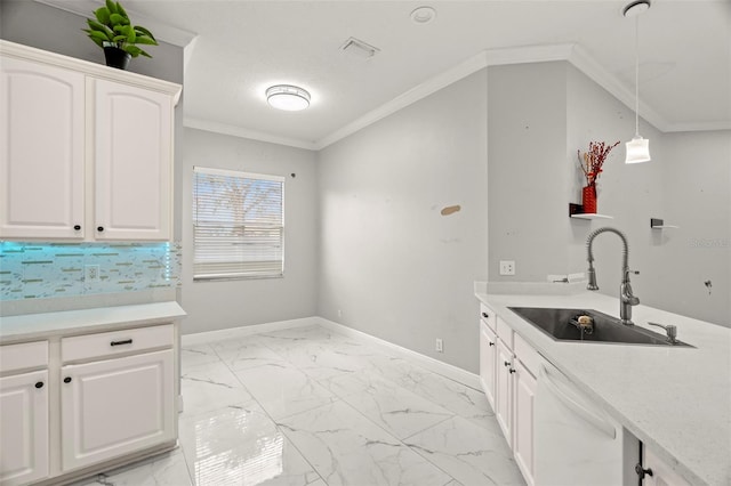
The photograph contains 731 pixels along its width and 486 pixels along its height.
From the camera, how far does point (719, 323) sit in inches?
155

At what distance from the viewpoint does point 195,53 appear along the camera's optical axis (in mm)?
2762

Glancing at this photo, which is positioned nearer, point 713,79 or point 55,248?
point 55,248

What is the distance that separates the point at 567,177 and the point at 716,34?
1442 millimetres

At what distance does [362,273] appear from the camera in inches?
169

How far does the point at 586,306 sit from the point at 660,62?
2.33 meters

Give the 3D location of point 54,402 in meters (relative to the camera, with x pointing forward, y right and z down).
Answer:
(1.70, -1.57, 0.80)

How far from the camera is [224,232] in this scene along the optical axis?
4453 millimetres

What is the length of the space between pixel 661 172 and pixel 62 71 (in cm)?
553

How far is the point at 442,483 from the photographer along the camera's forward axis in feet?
5.96

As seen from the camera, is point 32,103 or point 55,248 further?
point 55,248

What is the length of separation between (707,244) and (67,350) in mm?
6062

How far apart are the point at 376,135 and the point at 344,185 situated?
87 centimetres

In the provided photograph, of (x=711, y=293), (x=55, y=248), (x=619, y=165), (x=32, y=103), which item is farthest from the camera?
(x=711, y=293)

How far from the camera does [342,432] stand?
2.29 meters

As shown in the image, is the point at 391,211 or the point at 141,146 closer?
the point at 141,146

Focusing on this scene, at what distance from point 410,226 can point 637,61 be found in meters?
2.37

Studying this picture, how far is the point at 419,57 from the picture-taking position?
2838 mm

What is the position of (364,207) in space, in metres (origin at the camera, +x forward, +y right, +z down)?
(4.27, -0.01, -0.45)

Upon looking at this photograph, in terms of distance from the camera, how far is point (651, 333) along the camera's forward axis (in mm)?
1562

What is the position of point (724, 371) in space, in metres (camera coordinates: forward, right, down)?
(1.14, 1.22, 0.44)

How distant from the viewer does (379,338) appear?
4016 millimetres

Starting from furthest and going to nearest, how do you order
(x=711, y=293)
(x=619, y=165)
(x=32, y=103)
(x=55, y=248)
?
1. (x=711, y=293)
2. (x=619, y=165)
3. (x=55, y=248)
4. (x=32, y=103)
